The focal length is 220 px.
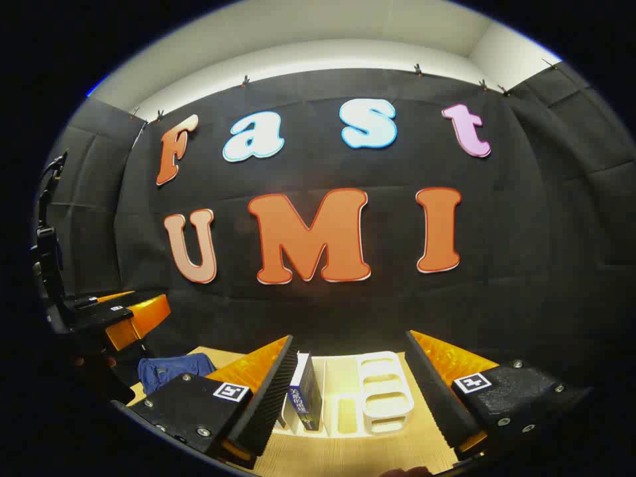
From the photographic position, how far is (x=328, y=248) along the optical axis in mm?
581

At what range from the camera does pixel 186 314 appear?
0.700m

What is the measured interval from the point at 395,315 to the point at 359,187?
1.475ft

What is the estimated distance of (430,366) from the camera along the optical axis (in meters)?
0.080

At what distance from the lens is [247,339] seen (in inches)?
26.51

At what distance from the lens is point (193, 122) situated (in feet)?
2.051

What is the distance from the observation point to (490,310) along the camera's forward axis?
1.731 ft

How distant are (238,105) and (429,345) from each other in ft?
2.984

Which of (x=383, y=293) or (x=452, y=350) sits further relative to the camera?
(x=383, y=293)

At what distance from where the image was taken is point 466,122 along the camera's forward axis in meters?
0.485

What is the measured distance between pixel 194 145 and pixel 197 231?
0.376 meters

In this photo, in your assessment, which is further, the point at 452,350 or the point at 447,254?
the point at 447,254

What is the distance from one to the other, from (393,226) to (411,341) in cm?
47.7

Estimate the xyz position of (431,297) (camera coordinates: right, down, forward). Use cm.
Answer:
(34.7, 20.5, 55.7)

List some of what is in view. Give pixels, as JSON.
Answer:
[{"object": "bookshelf", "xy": [383, 398]}, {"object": "book", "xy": [307, 398]}, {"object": "schoolbag", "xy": [174, 371]}]

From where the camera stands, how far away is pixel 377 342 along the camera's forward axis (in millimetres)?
602

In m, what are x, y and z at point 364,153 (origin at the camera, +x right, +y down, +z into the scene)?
(0.128, -0.279, 0.550)
